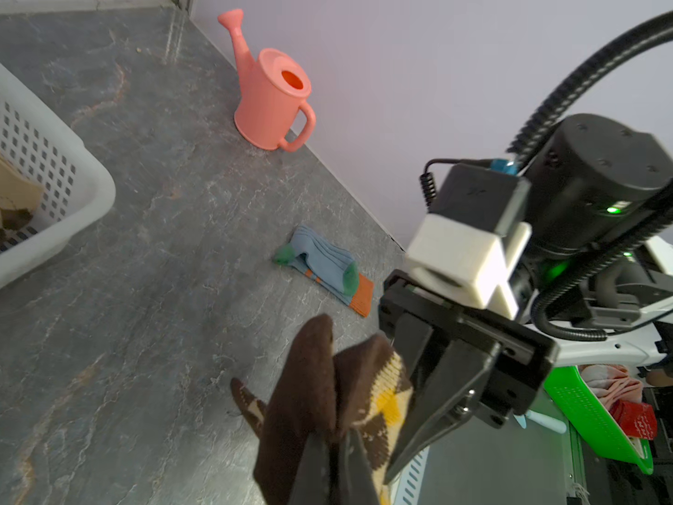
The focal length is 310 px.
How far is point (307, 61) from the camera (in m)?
0.603
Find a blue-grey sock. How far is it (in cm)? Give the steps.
Position in the image: (328, 269)
Opposite edges: (286, 242), (358, 284)
Size in the image = √((358 − 286)² + (284 − 242)²) = 83 px
Physical size ≈ 13.9 cm
Depth = focal length × physical size / size in the image = 310 × 13.9 / 83 = 51.9 cm
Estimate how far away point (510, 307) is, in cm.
16.9
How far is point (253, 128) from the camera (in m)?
0.542
